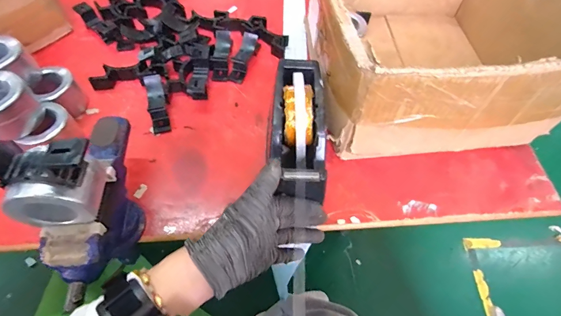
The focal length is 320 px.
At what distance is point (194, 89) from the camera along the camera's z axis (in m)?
0.488

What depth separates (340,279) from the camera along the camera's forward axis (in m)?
1.139

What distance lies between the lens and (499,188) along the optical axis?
457 millimetres

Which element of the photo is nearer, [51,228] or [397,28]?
[51,228]

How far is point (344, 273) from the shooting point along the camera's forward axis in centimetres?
113.5

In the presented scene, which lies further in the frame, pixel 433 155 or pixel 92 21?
pixel 92 21

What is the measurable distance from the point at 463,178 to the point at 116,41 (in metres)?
0.610

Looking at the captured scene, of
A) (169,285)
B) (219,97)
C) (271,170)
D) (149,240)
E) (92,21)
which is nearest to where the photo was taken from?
(169,285)

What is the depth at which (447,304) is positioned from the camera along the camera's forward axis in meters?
1.283

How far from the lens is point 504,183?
462 mm

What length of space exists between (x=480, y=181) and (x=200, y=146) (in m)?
0.403

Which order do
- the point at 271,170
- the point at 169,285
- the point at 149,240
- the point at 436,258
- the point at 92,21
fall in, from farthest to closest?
the point at 436,258
the point at 92,21
the point at 149,240
the point at 271,170
the point at 169,285

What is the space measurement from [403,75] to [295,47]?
0.321 metres

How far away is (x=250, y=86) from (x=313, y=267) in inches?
33.80

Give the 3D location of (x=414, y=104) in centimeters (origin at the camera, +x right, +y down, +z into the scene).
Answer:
(14.8, -5.9, 35.7)

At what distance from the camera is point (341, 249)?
3.871 ft

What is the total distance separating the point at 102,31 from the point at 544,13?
0.687m

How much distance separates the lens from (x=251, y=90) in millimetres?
536

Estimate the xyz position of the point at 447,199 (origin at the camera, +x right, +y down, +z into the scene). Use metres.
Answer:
(0.228, 0.057, 0.442)

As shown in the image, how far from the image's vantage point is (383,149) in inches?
17.35

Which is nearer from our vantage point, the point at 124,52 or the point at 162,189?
the point at 162,189

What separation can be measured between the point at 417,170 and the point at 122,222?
1.302 feet

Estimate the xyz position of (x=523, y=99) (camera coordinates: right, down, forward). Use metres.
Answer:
(0.273, -0.066, 0.364)
